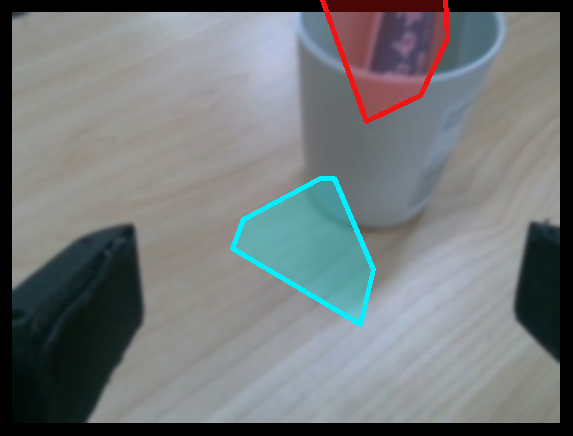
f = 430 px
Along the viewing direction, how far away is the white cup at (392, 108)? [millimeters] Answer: Approximately 147 millimetres.
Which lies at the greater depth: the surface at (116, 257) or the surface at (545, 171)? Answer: That's the surface at (545, 171).
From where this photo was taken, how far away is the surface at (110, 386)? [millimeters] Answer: 180 millimetres, roughly.
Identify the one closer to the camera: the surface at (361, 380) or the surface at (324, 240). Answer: The nearer one is the surface at (361, 380).
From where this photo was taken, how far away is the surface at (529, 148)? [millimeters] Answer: Somewhere near 248 millimetres.
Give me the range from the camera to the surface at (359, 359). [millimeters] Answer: Estimated at 183 millimetres.
